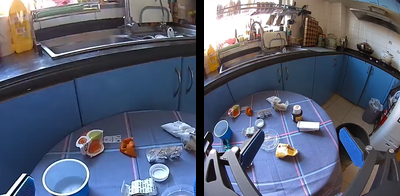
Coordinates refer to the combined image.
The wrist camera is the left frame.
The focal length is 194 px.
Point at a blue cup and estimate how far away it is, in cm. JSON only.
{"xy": [68, 182], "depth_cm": 37.4}
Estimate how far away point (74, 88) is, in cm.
47.9
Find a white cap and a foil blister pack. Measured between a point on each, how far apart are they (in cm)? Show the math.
White cap: pixel (159, 172), depth ≈ 38.1 cm
Foil blister pack: pixel (163, 154), depth ≈ 39.5 cm
Offset across the image ≈ 3.7 cm
Depth offset = 39.5 - 38.1 = 1.4 cm
Total distance = √(offset across the image² + depth offset²) = √(3.7² + 1.4²) = 4.0 cm
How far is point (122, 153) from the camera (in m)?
0.440
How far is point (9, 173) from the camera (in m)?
0.491
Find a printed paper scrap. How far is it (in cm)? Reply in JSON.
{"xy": [140, 188], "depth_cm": 33.6}
